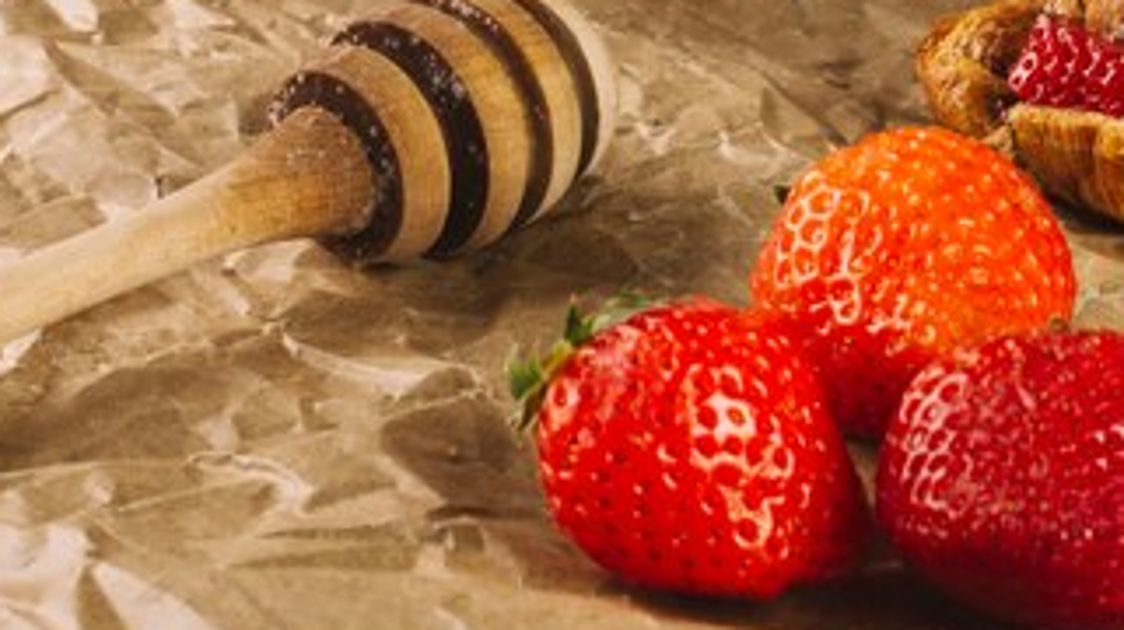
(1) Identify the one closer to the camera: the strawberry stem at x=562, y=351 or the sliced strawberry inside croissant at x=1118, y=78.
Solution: the strawberry stem
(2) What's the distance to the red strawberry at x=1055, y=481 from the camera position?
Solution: around 45.6 cm
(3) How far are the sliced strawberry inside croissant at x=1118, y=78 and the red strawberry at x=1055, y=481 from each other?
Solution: around 10.5 cm
